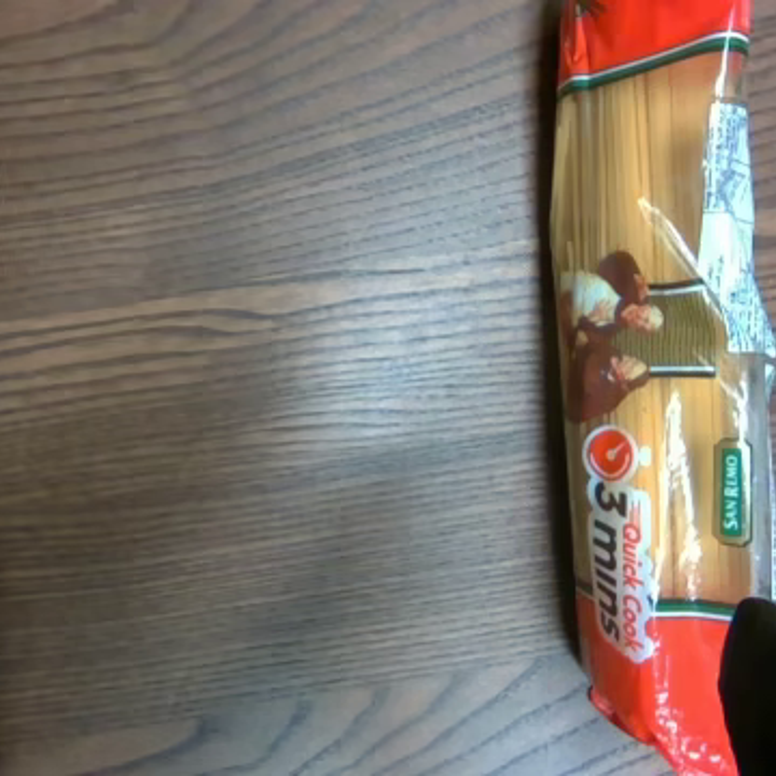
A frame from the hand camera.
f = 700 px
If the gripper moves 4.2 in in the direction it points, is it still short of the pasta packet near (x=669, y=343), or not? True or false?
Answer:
true
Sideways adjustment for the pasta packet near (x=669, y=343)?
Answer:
10.5 cm to the right
